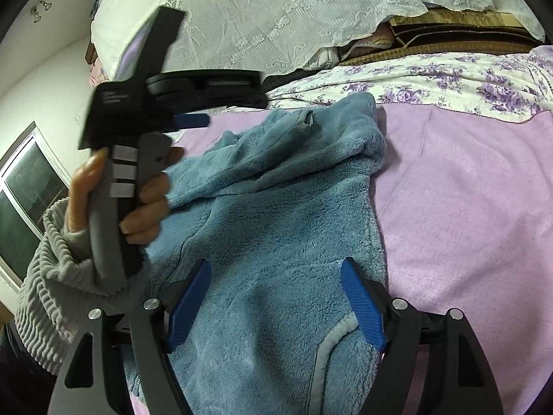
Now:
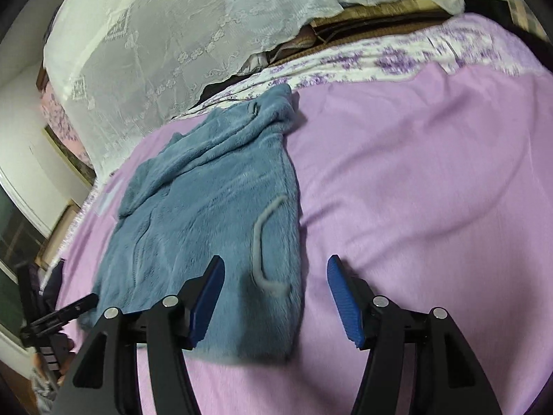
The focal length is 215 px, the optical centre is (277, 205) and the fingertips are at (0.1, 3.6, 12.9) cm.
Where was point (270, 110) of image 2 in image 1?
[355, 139]
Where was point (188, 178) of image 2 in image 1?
[236, 203]
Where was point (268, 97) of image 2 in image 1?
[346, 109]
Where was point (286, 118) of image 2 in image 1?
[376, 153]
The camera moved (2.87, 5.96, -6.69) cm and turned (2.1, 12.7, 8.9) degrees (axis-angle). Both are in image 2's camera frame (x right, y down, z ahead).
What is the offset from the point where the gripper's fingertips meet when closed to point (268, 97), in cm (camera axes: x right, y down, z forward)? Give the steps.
In image 1: (346, 109)
Lens distortion: too large to triangulate
Depth: about 30.1 cm
Right of the camera: about -1.3 cm
Down from the camera: about -16.6 cm
Offset = (right, down, depth) - fingertips = (-1.3, -16.6, 30.1) - (0.1, 3.6, 12.9) = (-1.4, -20.2, 17.2) cm
Between the fingers? no
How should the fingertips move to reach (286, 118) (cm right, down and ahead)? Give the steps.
In image 1: (376, 153)
Lens distortion: large, but it has little effect on this depth
Without the rotation = (376, 153) rotated by (-2.1, -12.7, -8.9) degrees = (315, 154)
Parallax in y = 154 - 118 = 36 px
Pixels from centre = 154 - 205 = -51 px
Depth = (focal length * move down - pixels from centre * move ahead) / parallax = (215 * 5.96 - (-51) * (-6.69)) / 36 = (1281.4 - 341.19) / 36 = 940.21 / 36 = 26.1 cm
Right of the camera: about 1.2 cm
Down from the camera: about -11.2 cm
Offset = (right, down, depth) - fingertips = (1.2, -11.2, 26.1) - (0.1, 3.6, 12.9) = (1.1, -14.8, 13.2) cm
Between the fingers? no
